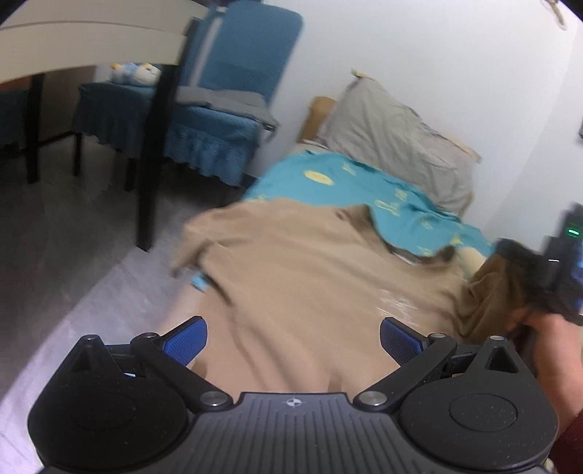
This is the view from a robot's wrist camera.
The distance separating the point at (368, 28) and the grey pillow near (397, 142) is roughly 59 centimetres.
In camera coordinates, the dark-legged table near (149, 146) has a depth of 62 centimetres.
The range from the camera to the tan garment near (299, 277) is 33 centimetres.
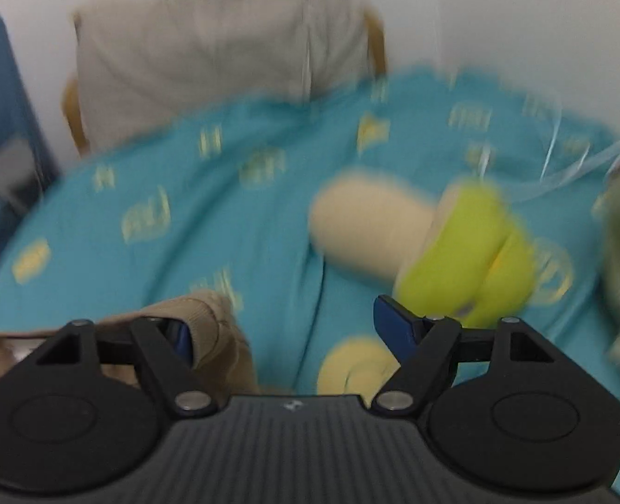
The distance separating the cream bolster near (368, 228) and the lime-green plush toy near (475, 252) is roughly 9 centimetres.
In camera coordinates, the cream bolster near (368, 228) has a depth of 28 centimetres.
The range from the camera to the lime-green plush toy near (475, 252) is 22 centimetres.
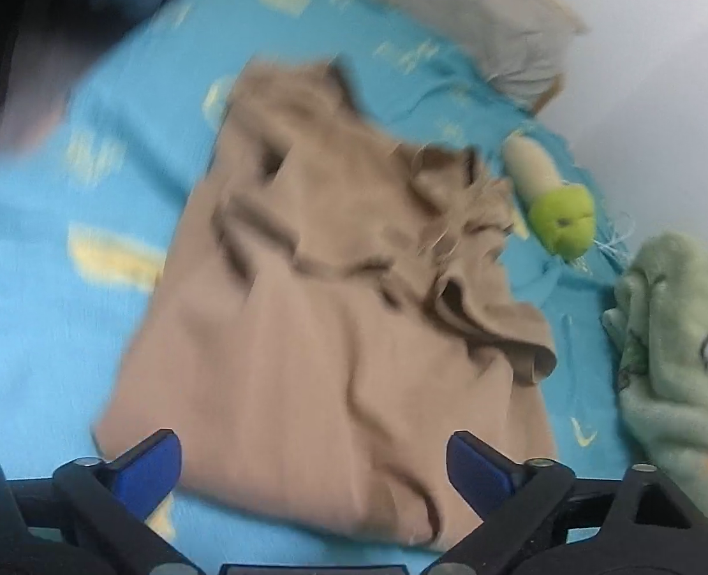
The distance separating the crumpled tan garment near (330, 294) and the pale green fleece blanket near (693, 357) is roughly 45 centimetres.
In camera coordinates, the crumpled tan garment near (330, 294) has a depth of 27 centimetres.
The range from the camera to the pale green fleece blanket near (693, 357) is 44 centimetres.
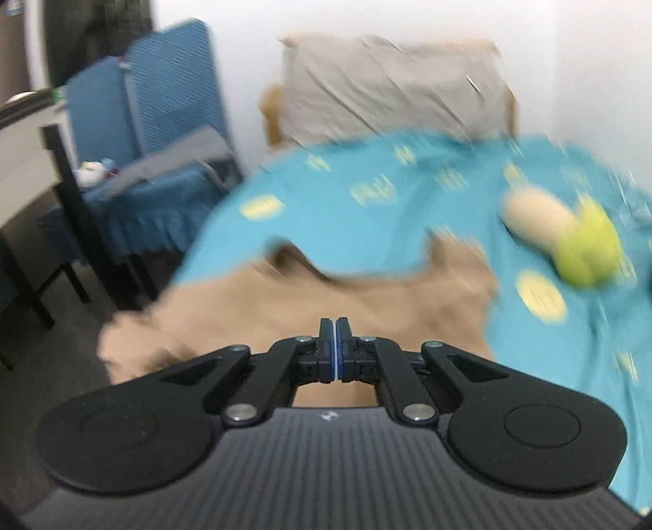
The distance separating the point at (323, 376) and the point at (233, 98) is roughly 136 centimetres.
In camera coordinates, the point at (112, 48) has a depth of 100 centimetres.
The range from the camera to the point at (233, 98) is 116 centimetres.
